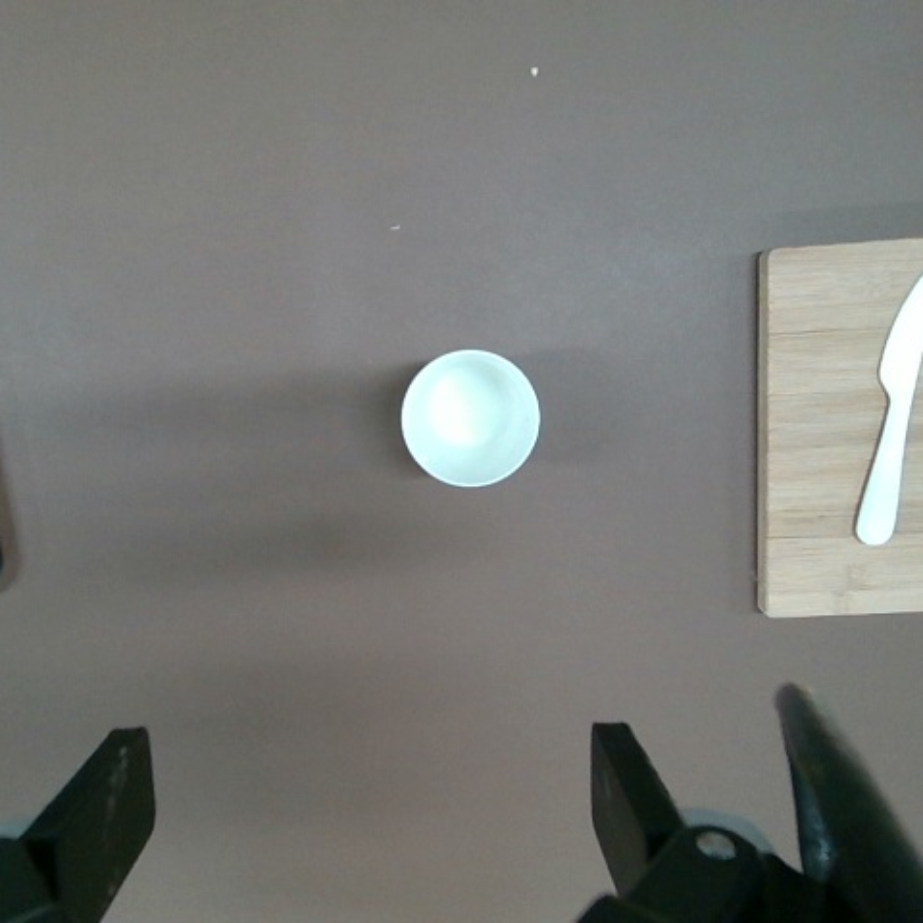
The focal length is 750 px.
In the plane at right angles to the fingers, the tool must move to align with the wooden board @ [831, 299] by 10.5 in to the right and 5.0 in up.
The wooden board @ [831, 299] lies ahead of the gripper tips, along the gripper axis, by 12.0 in.
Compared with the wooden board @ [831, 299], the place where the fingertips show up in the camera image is lower.
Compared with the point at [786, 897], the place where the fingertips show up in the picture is higher.
